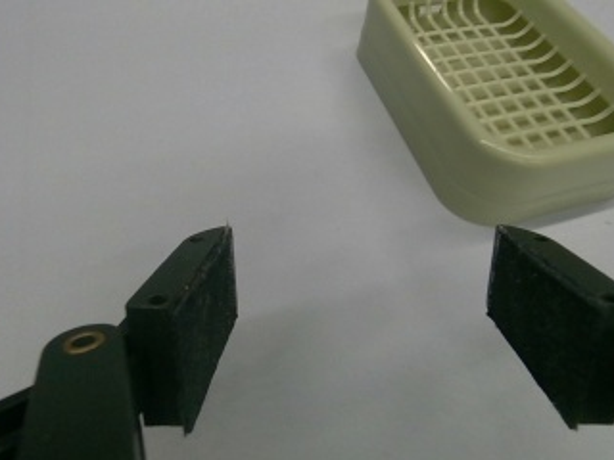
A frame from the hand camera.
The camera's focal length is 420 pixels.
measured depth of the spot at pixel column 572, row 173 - 13.5 cm.
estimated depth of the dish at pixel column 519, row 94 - 16.8 cm.
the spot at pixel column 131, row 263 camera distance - 13.7 cm.
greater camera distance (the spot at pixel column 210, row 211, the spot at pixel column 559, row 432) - The spot at pixel column 210, row 211.
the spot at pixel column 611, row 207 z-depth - 15.7 cm.
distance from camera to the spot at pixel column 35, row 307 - 12.7 cm.
